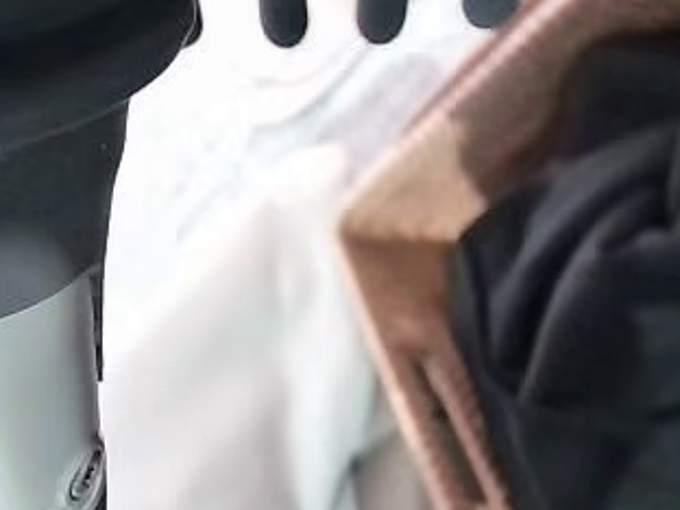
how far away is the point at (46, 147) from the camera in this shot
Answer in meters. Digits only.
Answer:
0.062
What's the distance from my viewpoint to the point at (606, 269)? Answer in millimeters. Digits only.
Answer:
247
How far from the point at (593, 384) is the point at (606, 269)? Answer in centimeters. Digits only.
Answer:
4.6
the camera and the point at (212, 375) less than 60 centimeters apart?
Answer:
yes
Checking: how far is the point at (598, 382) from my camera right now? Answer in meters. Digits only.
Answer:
0.264
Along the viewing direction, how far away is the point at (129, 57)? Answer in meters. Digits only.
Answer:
0.060
